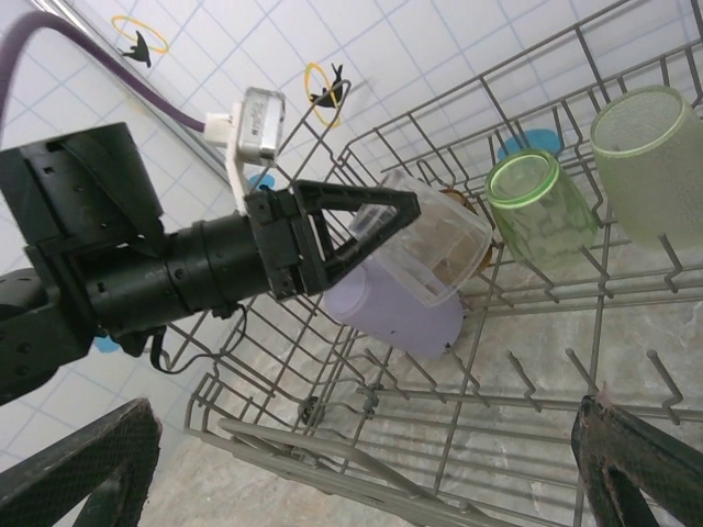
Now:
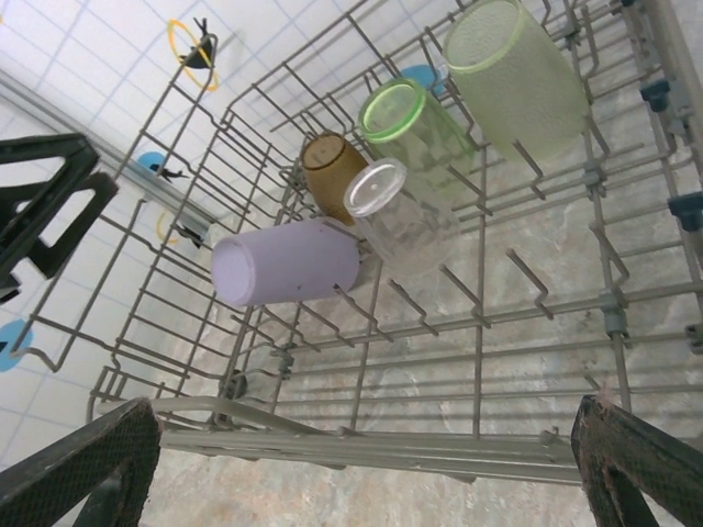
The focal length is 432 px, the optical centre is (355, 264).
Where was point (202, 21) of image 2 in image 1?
[338, 67]
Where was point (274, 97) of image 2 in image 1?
[390, 141]
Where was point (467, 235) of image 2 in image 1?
[577, 311]
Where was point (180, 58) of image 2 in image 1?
[311, 97]
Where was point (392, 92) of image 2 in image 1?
[523, 161]
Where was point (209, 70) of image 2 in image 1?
[335, 111]
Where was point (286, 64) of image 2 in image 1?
[410, 114]
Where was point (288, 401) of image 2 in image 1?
[365, 441]
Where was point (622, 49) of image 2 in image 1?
out of view
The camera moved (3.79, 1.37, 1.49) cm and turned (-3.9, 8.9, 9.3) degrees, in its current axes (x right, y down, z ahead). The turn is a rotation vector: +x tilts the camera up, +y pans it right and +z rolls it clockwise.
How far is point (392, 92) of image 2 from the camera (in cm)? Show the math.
In image 1: (523, 161)
Lens distortion: small
Without the rotation = (523, 161) rotated by (3.9, -8.9, -9.3) degrees = (432, 115)
Disparity in x = 432 - 392 = 40 px
Pixels from centre = 432 - 355 = 77 px
Depth = (focal length * move right - pixels from centre * move ahead) / disparity = (432 * 3.79 - 77 * 1.49) / 40 = (1637.28 - 114.73) / 40 = 1522.55 / 40 = 38.1 cm
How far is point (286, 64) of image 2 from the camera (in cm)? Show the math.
In image 1: (410, 114)
Lens distortion: small
Without the rotation = (410, 114) rotated by (3.9, -8.9, -9.3) degrees = (316, 79)
Disparity in x = 316 - 286 = 30 px
Pixels from centre = 316 - 355 = -39 px
Depth = (focal length * move right - pixels from centre * move ahead) / disparity = (432 * 3.79 - (-39) * 1.49) / 30 = (1637.28 - (-58.11)) / 30 = 1695.39 / 30 = 56.5 cm
